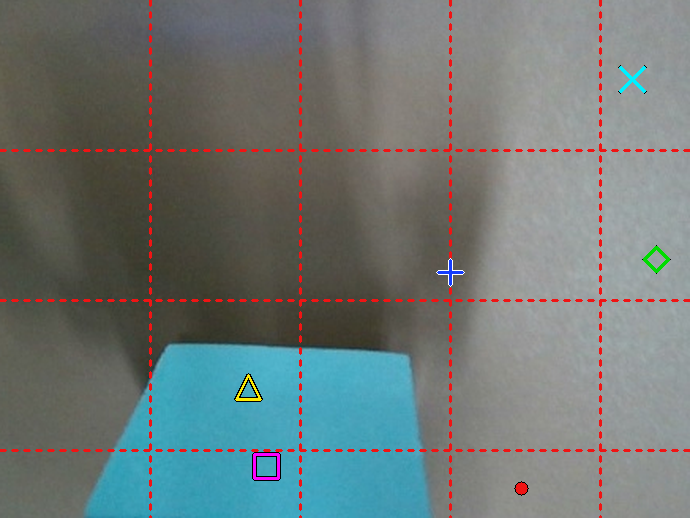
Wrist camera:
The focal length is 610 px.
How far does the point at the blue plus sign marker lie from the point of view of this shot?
6.1 inches.

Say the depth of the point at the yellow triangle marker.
5.3 inches.

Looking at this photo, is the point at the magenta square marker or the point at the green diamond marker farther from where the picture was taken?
The point at the green diamond marker.

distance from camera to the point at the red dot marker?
7.1 inches.

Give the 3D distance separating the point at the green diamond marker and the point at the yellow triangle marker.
3.9 inches.

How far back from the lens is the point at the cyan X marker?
5.2 inches.

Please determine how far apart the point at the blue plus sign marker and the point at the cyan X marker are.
2.2 inches.

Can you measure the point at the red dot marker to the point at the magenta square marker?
3.9 inches.

